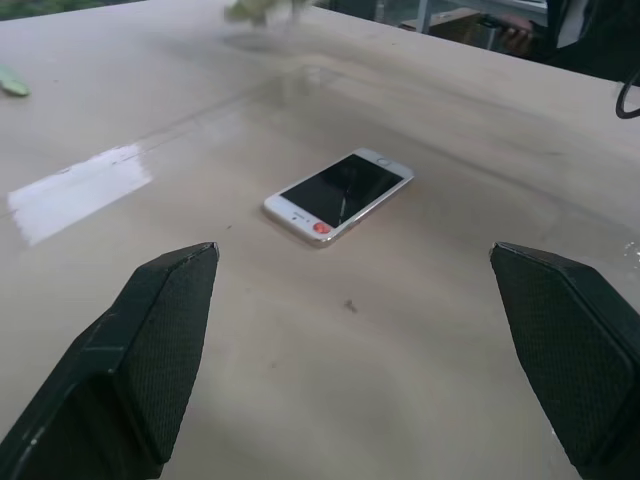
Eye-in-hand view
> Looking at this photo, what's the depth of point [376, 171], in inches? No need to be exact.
Approximately 12 in.
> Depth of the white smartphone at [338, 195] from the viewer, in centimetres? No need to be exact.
Approximately 29 cm.
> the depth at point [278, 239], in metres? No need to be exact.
Approximately 0.25 m.
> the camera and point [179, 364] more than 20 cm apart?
Nope.
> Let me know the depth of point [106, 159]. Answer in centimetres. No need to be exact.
Approximately 30 cm.
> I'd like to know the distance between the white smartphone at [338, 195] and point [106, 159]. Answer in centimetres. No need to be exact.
Approximately 18 cm.
